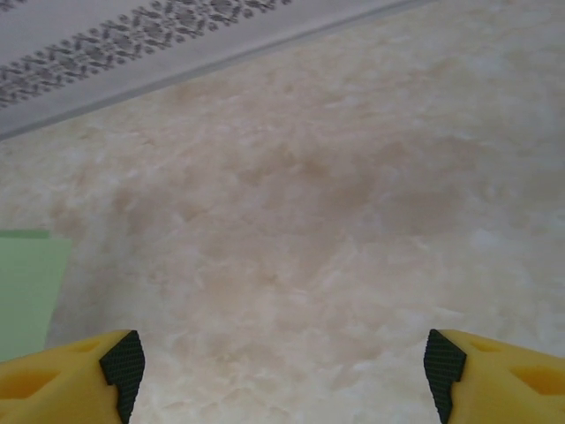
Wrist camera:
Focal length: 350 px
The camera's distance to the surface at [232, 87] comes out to 51 centimetres.
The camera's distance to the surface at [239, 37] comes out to 53 centimetres.
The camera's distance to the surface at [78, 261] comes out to 47 centimetres.
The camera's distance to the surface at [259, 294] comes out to 35 centimetres.
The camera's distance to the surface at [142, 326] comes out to 38 centimetres.
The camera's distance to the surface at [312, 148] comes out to 41 centimetres.
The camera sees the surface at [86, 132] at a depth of 60 centimetres.
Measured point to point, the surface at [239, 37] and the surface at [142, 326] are 43 centimetres apart.
